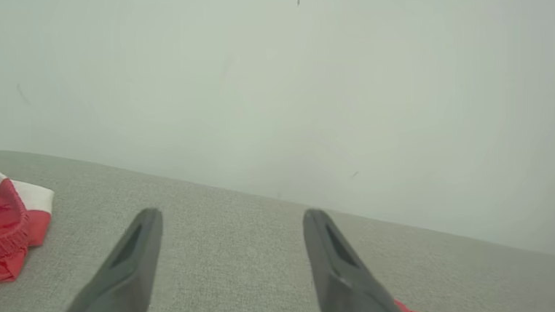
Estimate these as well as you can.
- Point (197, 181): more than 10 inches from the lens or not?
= Yes
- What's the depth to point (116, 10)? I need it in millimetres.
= 517
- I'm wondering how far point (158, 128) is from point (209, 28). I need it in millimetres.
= 175
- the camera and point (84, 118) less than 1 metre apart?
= Yes
